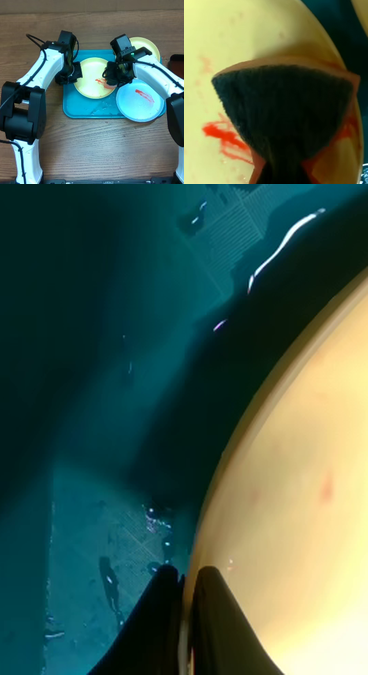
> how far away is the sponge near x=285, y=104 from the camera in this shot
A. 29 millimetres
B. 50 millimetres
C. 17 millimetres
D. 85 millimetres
D
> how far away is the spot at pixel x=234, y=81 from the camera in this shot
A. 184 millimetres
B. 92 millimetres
B
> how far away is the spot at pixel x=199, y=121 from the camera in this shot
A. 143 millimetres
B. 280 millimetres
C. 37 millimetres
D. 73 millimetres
A
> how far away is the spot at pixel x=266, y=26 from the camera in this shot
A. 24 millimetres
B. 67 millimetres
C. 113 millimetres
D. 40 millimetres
C
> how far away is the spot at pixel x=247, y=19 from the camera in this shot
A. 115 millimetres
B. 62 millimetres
A
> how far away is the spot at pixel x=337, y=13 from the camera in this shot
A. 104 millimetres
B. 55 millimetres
A
